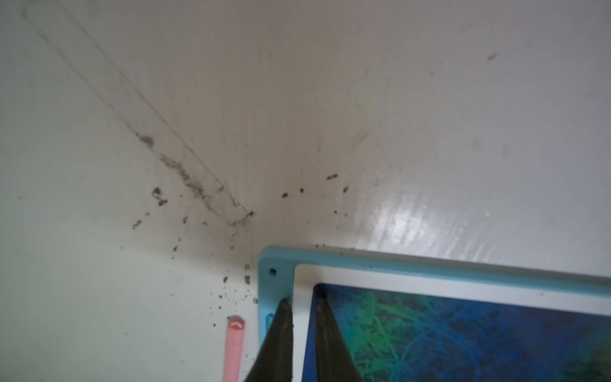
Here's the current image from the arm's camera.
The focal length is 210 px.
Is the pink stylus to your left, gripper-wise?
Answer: yes
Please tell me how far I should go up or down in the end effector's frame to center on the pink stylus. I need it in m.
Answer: Seen from the wrist camera, the pink stylus sits off the gripper axis vertically, at 0.037 m down.
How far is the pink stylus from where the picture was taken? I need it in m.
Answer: The pink stylus sits 0.117 m from the camera.
